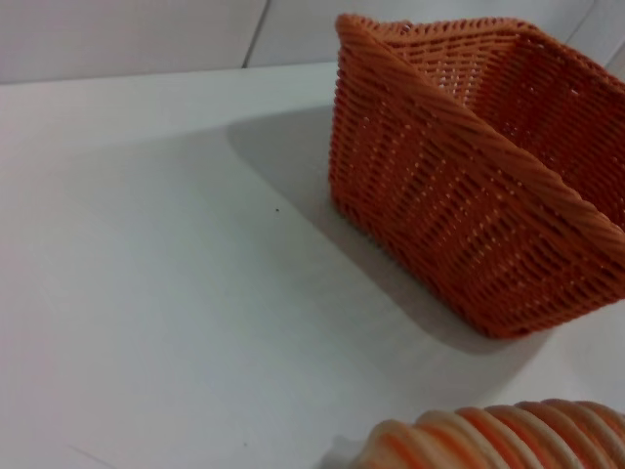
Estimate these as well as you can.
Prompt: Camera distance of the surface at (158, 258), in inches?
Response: In this image, the depth of the surface at (158, 258) is roughly 10.2 inches.

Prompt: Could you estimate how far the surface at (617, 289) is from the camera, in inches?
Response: In camera coordinates, the surface at (617, 289) has a depth of 9.7 inches.

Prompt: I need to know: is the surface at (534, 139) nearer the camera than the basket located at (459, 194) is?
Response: no

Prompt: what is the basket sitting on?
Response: The basket is sitting on a plain white surface.

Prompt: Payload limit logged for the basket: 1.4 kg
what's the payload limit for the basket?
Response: 1.4 kg

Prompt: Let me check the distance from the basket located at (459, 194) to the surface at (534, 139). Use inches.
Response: Going straight from the basket located at (459, 194) to the surface at (534, 139) covers 9.8 inches.

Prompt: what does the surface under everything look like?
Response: smooth, plain white

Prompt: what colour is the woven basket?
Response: reddish orange

